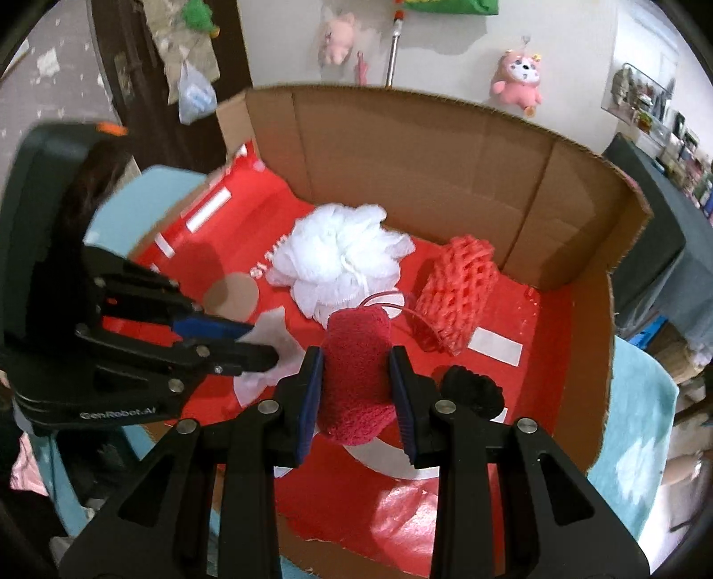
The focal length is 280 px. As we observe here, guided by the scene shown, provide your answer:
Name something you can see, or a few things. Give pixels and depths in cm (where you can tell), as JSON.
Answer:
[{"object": "black fuzzy ball", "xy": [472, 390], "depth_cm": 14.7}, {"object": "white mesh pouf", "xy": [338, 256]}, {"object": "open cardboard box", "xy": [450, 147], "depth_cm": 17.2}, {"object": "thin white cloth", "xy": [272, 332], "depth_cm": 16.9}, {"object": "rolled dark red towel", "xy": [354, 374], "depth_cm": 11.4}, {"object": "orange-red net sponge", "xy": [459, 285]}]

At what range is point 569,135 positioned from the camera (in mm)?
688

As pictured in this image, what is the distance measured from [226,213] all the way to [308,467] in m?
0.244

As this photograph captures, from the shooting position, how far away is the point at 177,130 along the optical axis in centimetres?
100.2

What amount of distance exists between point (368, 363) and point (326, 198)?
0.697 feet

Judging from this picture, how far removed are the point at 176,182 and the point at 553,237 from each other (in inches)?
21.25

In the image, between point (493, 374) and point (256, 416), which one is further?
point (493, 374)

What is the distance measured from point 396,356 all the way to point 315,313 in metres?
0.085

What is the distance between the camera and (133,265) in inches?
5.39

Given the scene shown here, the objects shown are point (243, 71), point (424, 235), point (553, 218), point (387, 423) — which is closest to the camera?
point (387, 423)

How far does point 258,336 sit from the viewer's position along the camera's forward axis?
0.165m

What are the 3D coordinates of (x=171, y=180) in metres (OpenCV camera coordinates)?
(-0.338, -0.191, 0.400)

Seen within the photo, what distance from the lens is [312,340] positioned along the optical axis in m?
0.202

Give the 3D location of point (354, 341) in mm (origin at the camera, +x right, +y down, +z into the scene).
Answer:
(0, 26, 124)

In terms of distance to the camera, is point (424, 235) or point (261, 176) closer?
point (424, 235)

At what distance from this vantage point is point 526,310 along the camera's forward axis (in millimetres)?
205

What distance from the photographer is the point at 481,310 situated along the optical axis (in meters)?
0.176

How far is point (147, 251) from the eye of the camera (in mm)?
203
